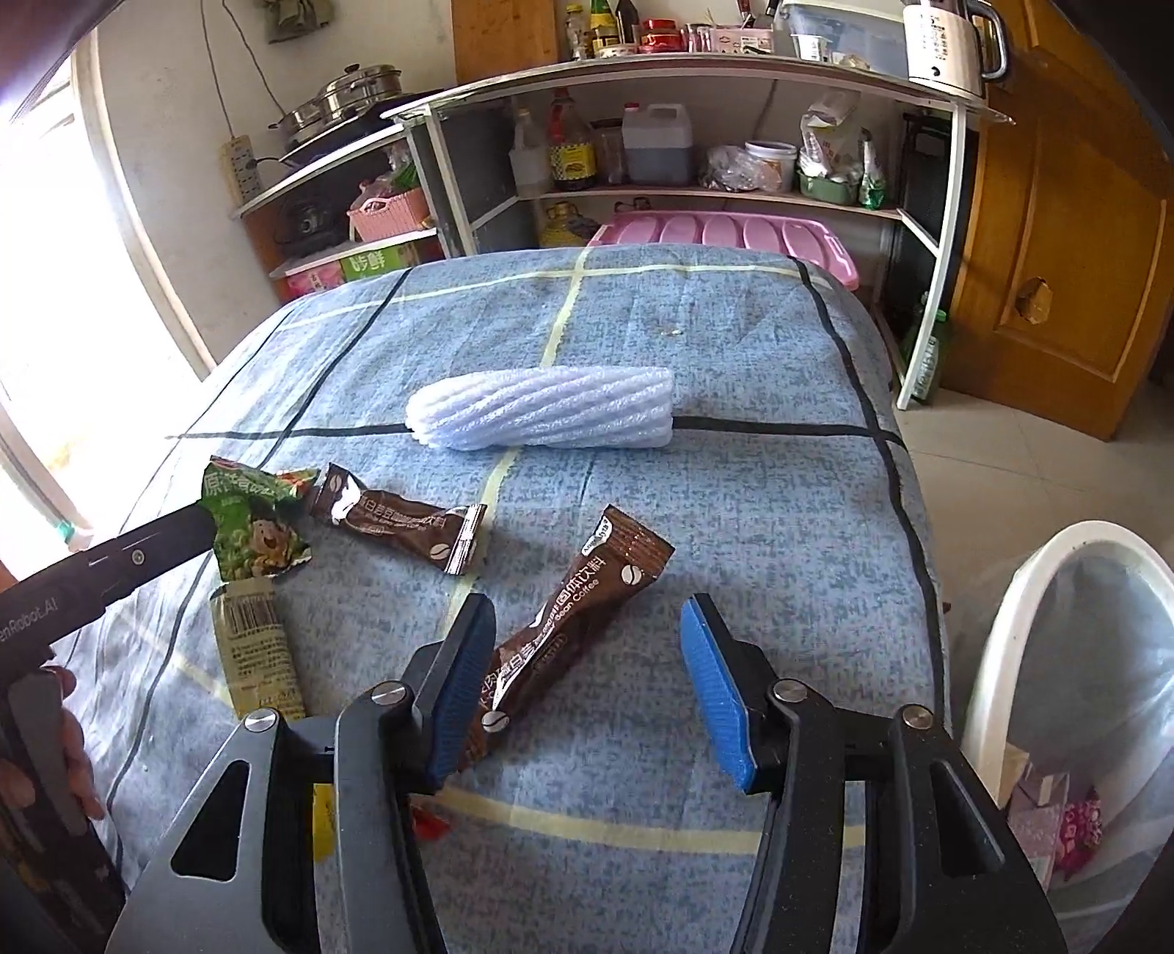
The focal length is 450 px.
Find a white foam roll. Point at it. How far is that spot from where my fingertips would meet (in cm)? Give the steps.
Where the fingertips would meet: pixel (587, 618), depth: about 12.9 cm
White foam roll: pixel (523, 405), depth: about 16.8 cm
Ahead = object depth - fingertip depth = 16.8 - 12.9 = 3.9 cm
Right of the fingertips: about -2.4 cm
Down from the fingertips: about -7.0 cm
Straight-line distance = sqrt(ahead^2 + right^2 + down^2) = sqrt(3.9^2 + (-2.4)^2 + (-7.0)^2) = 8.4 cm
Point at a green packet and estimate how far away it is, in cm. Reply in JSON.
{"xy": [242, 498], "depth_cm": 16.7}
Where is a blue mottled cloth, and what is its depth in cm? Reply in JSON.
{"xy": [605, 833], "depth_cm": 9.5}
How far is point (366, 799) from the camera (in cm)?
4.9
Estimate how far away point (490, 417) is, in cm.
17.3
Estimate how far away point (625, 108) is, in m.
0.772
